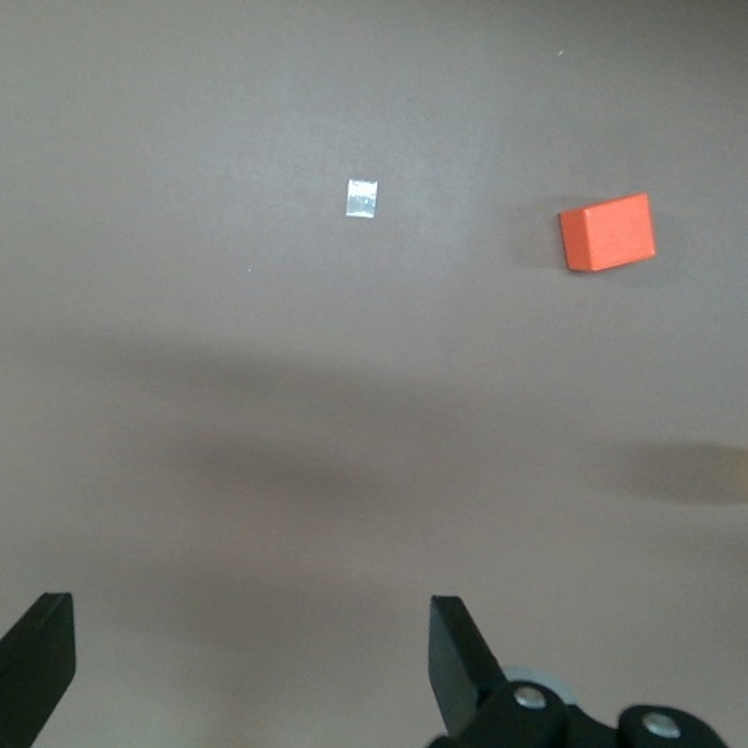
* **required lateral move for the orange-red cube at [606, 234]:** right
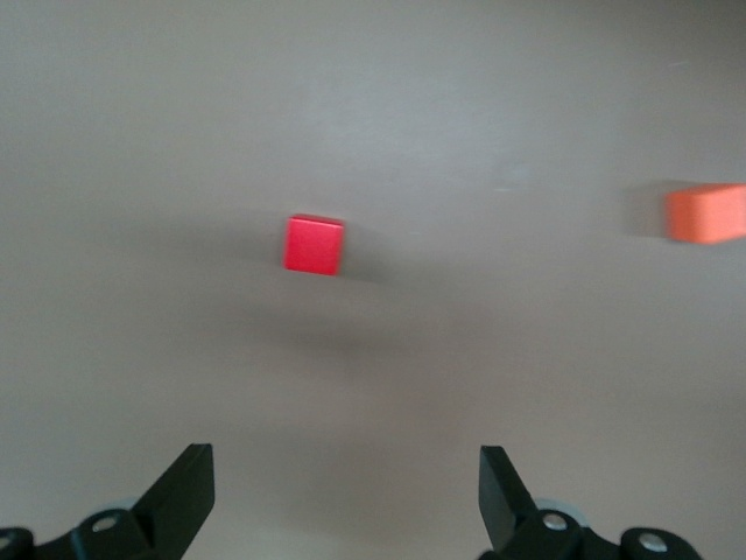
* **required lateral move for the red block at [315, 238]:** left
